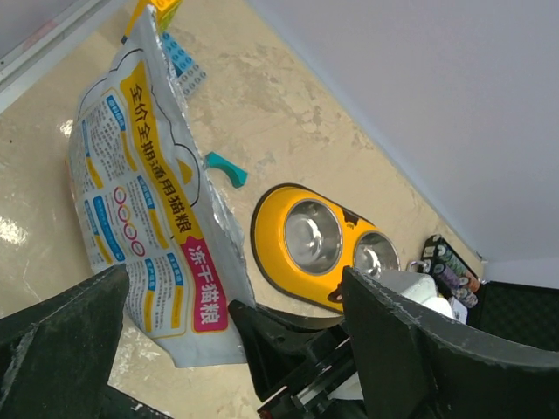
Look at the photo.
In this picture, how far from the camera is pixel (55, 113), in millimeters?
492 millimeters
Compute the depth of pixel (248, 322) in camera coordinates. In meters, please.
0.289 meters
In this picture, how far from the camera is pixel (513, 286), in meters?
0.986 meters
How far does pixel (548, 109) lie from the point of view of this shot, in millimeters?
738 millimeters
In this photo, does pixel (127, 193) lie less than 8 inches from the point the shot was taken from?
No
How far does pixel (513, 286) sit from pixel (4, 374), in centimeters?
113.3 centimeters
